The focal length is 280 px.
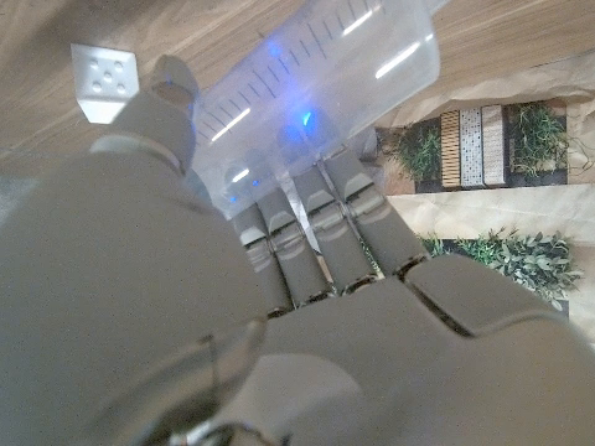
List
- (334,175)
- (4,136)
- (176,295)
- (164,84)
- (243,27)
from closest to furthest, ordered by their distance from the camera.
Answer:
(176,295)
(164,84)
(334,175)
(243,27)
(4,136)

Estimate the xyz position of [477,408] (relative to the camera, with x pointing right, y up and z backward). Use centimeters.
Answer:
(3.1, -2.9, -4.6)

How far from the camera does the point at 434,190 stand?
0.466 metres

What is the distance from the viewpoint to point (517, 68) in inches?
16.02

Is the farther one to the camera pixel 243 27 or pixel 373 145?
pixel 373 145

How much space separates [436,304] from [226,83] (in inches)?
4.11

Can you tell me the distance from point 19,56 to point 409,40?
38.5 centimetres

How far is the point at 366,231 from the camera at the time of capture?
0.106 meters

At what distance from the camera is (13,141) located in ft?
1.625

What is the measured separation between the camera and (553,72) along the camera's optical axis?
0.400 meters

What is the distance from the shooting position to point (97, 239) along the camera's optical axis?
0.047 metres

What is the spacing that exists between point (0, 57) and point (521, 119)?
2.123ft

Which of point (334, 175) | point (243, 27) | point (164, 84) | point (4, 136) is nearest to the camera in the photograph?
point (164, 84)

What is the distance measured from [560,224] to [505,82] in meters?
0.220

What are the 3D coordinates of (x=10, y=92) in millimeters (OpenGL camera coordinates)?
(-343, 144, -355)

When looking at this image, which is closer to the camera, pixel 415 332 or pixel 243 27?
pixel 415 332

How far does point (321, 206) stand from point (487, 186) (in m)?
0.433

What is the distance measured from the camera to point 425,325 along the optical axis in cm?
5.9

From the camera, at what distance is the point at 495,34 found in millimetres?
322

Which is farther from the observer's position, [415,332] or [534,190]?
[534,190]

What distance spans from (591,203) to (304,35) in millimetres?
489

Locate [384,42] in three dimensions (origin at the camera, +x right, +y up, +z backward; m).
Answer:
(0.032, 0.059, -0.099)

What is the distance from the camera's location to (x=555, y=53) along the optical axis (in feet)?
1.241
